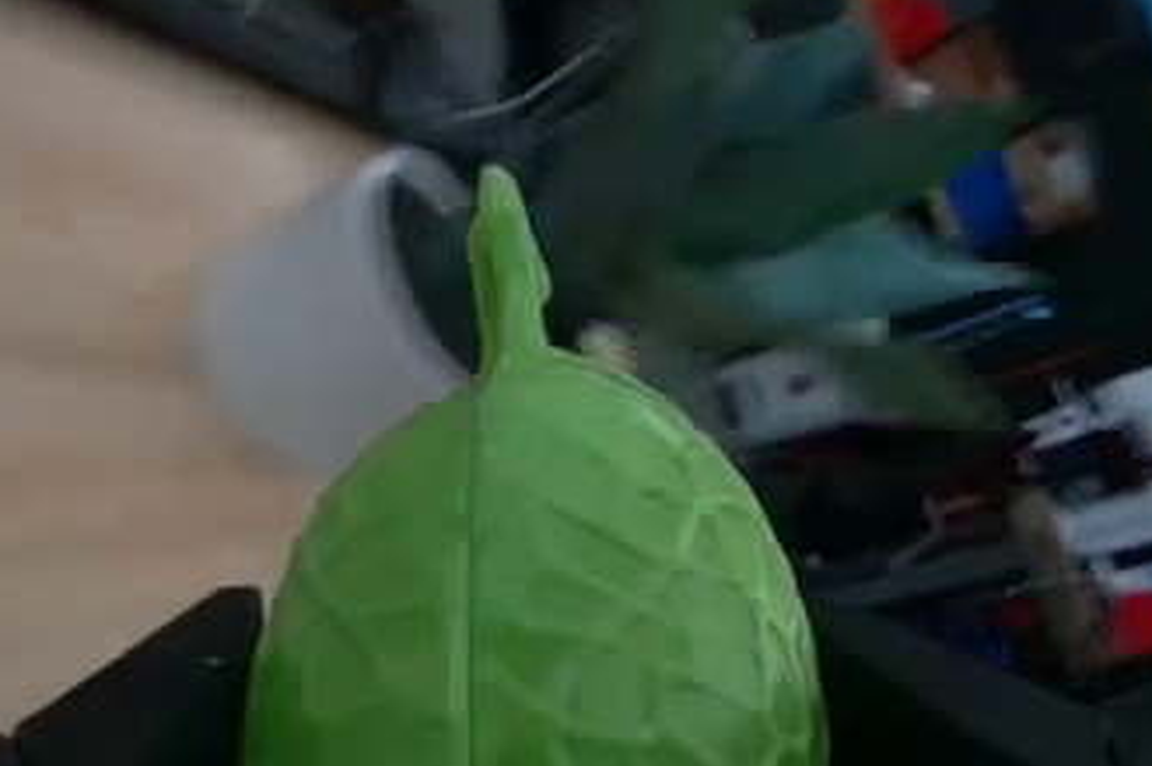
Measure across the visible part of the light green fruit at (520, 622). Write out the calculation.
True size ≈ 4.2 cm
Endpoints: (271, 622), (803, 622)
Size in the image = 803 - 271 = 532 px
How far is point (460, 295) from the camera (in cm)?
38.3
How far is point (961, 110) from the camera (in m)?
0.292
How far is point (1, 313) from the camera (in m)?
0.309
